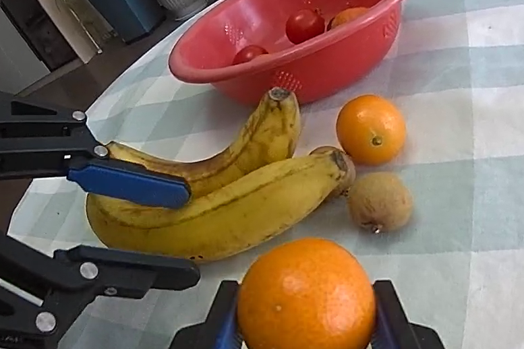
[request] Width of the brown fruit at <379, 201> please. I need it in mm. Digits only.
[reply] 28
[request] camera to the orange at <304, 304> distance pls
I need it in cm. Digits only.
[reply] 9.7
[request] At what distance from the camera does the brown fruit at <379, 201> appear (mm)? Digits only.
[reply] 175
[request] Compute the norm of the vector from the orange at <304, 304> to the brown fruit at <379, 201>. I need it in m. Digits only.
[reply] 0.087
